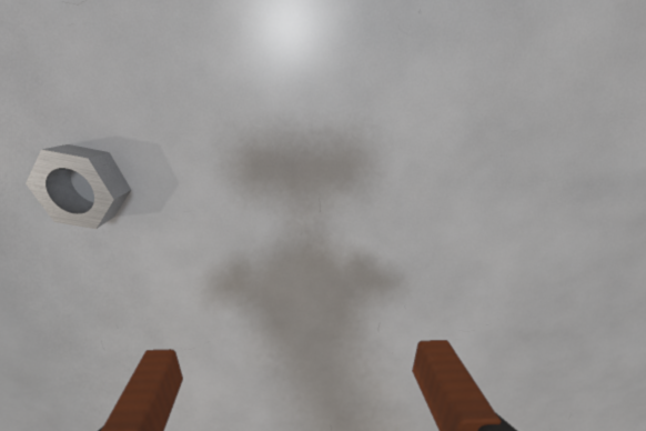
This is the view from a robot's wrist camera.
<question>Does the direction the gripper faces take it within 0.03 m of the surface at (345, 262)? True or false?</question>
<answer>false</answer>
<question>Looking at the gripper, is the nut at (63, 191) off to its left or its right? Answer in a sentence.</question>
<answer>Measured against the claw, the nut at (63, 191) lies left.</answer>
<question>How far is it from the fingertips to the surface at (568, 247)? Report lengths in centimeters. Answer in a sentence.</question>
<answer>The Euclidean distance from the gripper fingertips to the surface at (568, 247) is 21.0 cm.</answer>
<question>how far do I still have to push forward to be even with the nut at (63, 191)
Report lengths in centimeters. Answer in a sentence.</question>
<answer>Along the gripper's pointing direction, the nut at (63, 191) lies ahead of the fingertips by 10.8 cm.</answer>
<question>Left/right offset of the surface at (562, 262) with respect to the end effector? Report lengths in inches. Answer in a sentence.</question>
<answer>I need to move sideways to line up with the surface at (562, 262), and the move is 7.0 in right.</answer>
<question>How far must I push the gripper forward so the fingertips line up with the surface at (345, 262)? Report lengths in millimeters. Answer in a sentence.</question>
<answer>The approach depth from the fingertips to the surface at (345, 262) is about 114 mm.</answer>
